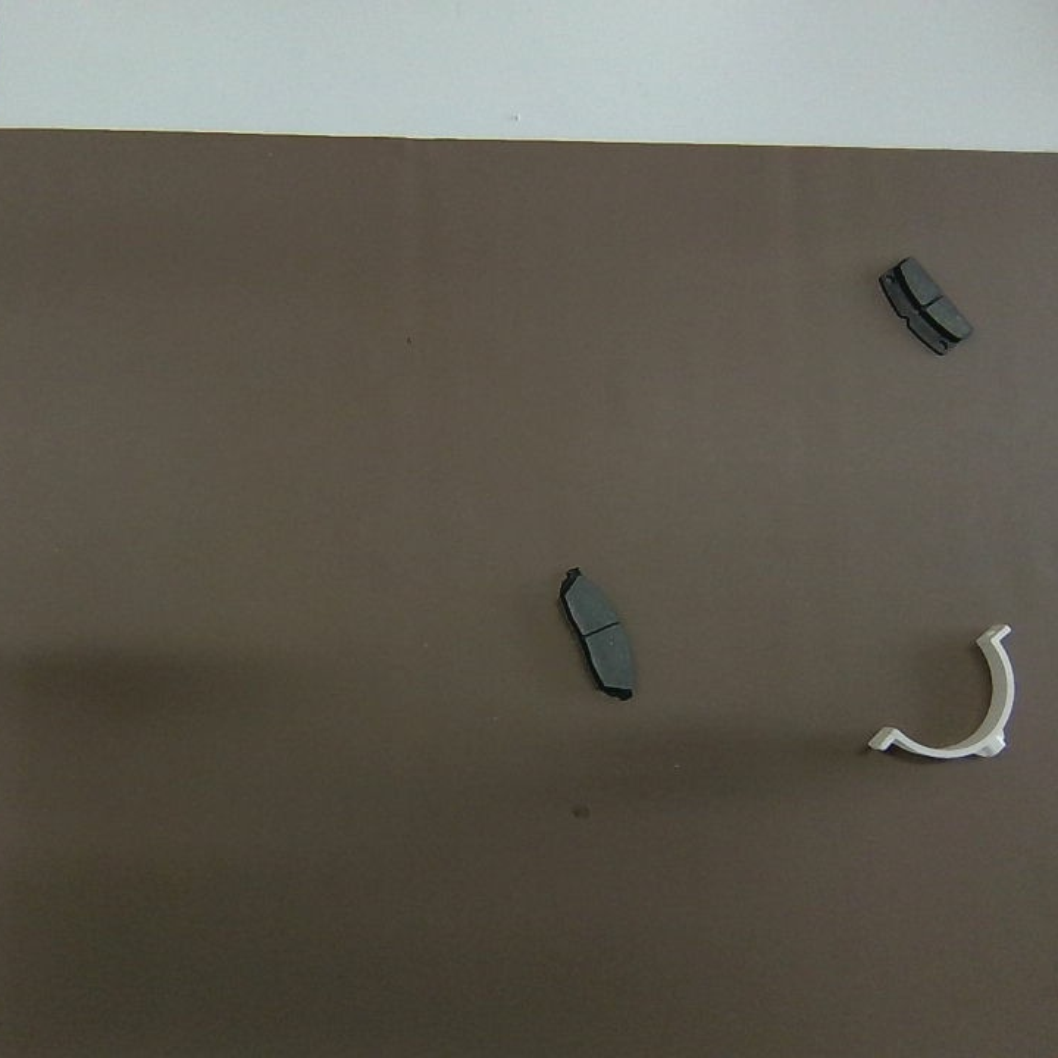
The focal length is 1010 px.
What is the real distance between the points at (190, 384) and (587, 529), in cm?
37.4
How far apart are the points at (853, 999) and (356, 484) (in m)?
0.595
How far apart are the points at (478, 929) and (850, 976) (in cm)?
30.9
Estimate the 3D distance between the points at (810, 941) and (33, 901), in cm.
64.5
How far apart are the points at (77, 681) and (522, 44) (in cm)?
71.2
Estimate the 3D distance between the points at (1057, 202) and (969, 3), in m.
0.214
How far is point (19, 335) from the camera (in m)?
0.897
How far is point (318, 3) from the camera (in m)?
0.961
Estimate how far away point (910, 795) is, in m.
0.854
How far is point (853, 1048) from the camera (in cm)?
82.3
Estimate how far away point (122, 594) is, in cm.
86.8
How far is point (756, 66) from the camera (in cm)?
95.0
